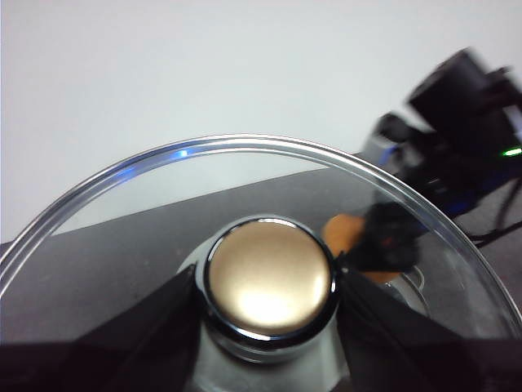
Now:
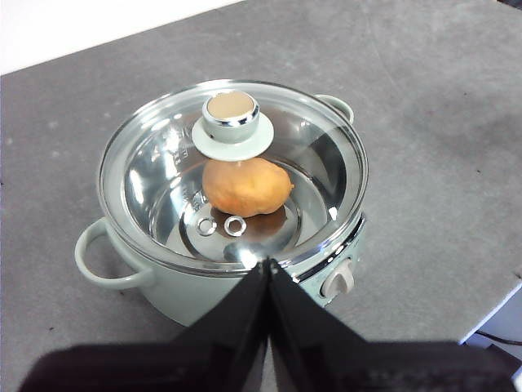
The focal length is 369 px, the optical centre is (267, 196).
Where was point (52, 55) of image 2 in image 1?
[182, 195]
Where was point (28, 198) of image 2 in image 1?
hidden
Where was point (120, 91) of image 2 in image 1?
hidden
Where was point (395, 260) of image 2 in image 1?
out of view
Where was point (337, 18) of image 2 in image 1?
hidden
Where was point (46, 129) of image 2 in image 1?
[172, 255]
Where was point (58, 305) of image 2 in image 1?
out of view
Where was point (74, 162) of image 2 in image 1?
hidden
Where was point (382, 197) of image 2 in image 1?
hidden
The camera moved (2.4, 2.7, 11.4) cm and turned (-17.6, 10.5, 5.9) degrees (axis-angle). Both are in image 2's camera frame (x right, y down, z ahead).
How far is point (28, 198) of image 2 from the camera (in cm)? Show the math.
Same point in image 1: hidden, so can't triangulate
Depth ~ 49.0 cm
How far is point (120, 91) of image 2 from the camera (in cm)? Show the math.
Same point in image 1: hidden, so can't triangulate
Depth ~ 64.1 cm
